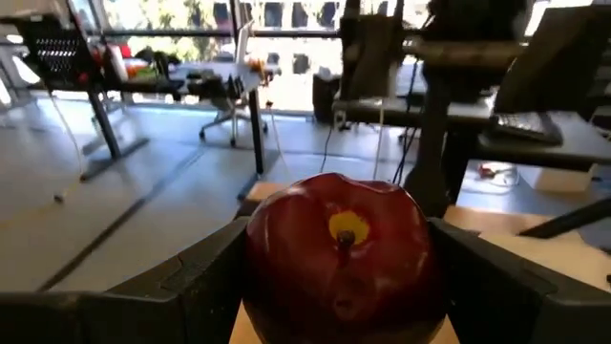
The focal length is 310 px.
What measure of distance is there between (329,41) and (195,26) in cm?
146.9

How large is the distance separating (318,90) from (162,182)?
1.757m

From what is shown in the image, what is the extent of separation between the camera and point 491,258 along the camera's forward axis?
0.073 metres

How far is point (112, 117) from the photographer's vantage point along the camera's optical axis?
356.3cm

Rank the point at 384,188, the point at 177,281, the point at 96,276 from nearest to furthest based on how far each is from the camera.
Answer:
the point at 177,281, the point at 384,188, the point at 96,276

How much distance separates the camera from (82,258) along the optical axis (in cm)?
178.2

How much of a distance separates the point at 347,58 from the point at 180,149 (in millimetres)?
2965

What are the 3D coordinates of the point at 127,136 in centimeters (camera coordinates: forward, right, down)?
(317.2, -186.9, -40.5)

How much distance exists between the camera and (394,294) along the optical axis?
0.079 meters

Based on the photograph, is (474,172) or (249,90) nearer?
(249,90)

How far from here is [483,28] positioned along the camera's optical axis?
0.216 m

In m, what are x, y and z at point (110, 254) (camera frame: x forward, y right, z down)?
(1.805, -1.167, 0.467)

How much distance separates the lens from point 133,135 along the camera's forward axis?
3196 millimetres

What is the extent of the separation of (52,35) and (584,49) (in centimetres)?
240.6

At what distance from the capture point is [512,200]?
2.085 m

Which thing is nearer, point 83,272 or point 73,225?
point 83,272

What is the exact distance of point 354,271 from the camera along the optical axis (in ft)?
0.262

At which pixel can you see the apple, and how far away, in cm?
(345, 258), 8.1 cm
